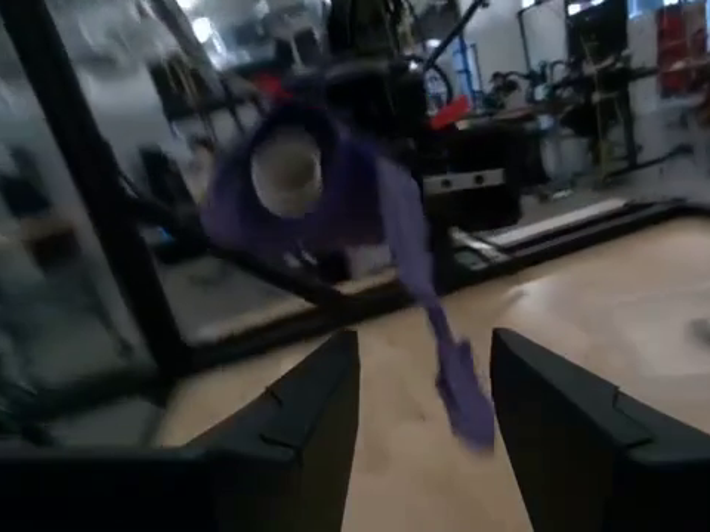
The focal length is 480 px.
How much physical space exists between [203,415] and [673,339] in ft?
1.50

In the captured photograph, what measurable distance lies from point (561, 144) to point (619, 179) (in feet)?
2.15

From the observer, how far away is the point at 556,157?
4.57 m

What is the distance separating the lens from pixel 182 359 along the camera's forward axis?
24.06 inches

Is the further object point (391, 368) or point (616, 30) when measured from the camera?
point (616, 30)

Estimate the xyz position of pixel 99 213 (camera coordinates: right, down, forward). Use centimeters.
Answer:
(-28.5, -5.9, 54.9)

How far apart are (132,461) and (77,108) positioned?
594 mm

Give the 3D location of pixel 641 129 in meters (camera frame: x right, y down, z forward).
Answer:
(2.464, -1.178, 3.967)

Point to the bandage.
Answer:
(345, 200)

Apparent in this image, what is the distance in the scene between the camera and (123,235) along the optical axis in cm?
56.1

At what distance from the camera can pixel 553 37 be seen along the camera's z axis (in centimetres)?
434.9

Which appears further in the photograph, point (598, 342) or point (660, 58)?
point (660, 58)

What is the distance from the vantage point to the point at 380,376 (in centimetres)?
47.8

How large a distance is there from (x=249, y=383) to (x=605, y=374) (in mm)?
371

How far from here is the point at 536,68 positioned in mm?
4534

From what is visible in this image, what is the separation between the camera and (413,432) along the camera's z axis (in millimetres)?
377

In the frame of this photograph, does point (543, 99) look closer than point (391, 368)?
No

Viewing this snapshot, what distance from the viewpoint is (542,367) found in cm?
8.2
